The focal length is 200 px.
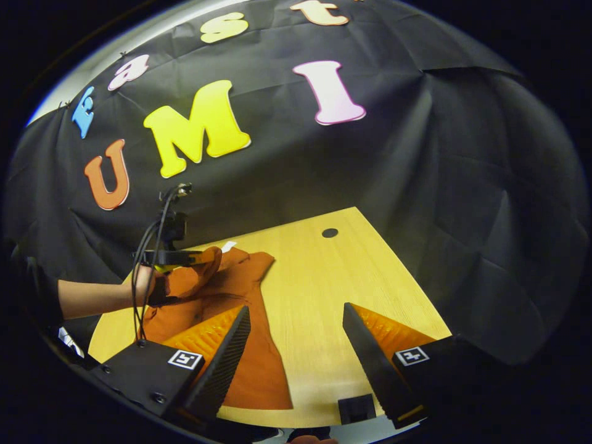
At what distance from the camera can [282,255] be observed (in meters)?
0.598

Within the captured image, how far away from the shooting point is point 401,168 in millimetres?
645

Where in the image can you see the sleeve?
(195, 280)

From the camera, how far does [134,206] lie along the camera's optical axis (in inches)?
24.39

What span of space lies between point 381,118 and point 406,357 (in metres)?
0.720

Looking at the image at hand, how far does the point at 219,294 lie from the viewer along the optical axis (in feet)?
1.542

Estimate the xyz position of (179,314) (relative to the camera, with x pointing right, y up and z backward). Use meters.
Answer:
(-0.314, -0.281, -0.410)

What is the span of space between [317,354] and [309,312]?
114 millimetres

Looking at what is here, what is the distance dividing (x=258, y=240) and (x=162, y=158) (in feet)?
1.654

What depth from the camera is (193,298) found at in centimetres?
46.8

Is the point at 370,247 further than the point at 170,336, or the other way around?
the point at 370,247

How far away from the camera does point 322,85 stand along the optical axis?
49.0 centimetres

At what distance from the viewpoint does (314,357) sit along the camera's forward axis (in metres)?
0.272

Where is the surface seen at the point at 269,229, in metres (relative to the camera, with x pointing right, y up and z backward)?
(-0.106, -0.034, -0.778)

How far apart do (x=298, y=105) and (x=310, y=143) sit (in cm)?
15.2

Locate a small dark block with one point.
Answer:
(357, 408)

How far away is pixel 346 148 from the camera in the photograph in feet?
1.998

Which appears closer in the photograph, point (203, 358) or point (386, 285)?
point (203, 358)

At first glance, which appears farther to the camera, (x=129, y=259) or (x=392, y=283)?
(x=129, y=259)

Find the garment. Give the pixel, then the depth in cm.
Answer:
(261, 362), 27.4 cm
